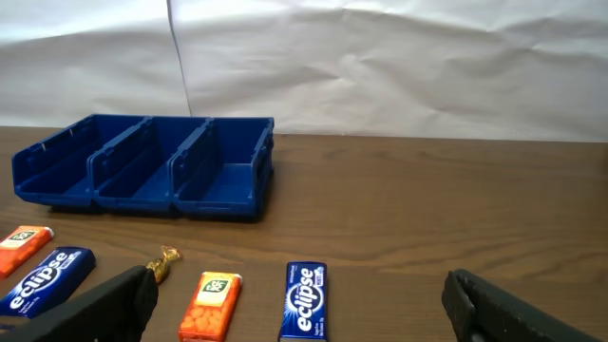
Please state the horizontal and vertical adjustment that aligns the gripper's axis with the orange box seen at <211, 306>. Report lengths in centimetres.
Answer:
In gripper coordinates, pointing the fingers straight at the orange box seen at <211, 306> calls for a shift of 8.0 centimetres left and 15.2 centimetres down.
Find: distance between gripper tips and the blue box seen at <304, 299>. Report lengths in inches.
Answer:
About 7.1 inches from the blue box seen at <304, 299>.
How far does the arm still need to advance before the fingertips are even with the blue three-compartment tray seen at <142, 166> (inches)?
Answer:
That'd be 13.2 inches.
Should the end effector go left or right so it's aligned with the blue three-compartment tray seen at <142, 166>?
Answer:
My answer: left.
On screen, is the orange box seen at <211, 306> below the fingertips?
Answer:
Yes.
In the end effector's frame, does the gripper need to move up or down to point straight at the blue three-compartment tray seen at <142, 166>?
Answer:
For pointing at the blue three-compartment tray seen at <142, 166>, the required vertical shift in the gripper's own frame is down.
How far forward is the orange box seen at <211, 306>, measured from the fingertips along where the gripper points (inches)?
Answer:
4.2 inches in the pointing direction.
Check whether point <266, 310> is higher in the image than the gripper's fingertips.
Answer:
No.
